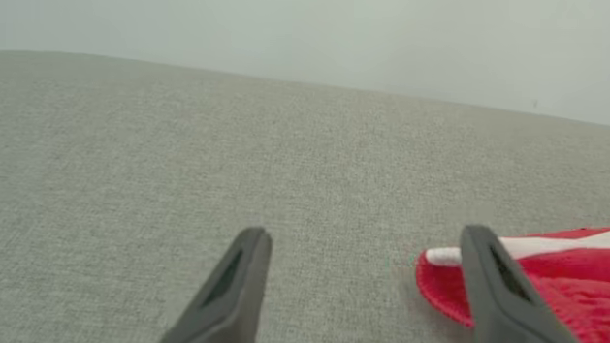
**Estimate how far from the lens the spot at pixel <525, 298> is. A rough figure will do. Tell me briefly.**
Roughly 8 cm from the viewpoint.

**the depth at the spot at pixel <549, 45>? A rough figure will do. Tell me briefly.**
57 cm, roughly.

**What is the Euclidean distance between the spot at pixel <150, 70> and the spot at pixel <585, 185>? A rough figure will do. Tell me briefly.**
Close to 31 cm.

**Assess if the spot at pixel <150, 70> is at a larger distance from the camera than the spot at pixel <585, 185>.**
Yes

